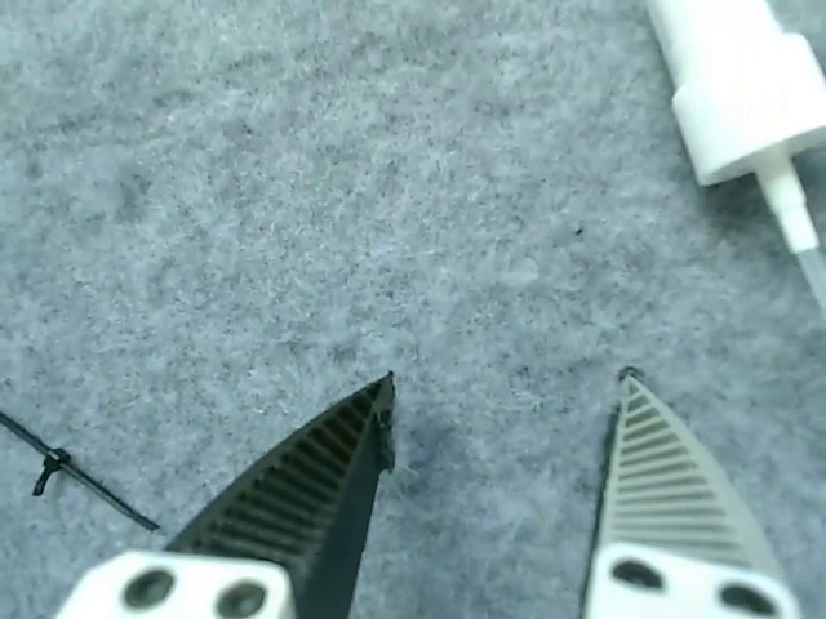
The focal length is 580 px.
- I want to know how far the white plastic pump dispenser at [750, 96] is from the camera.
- approx. 9.3 centimeters
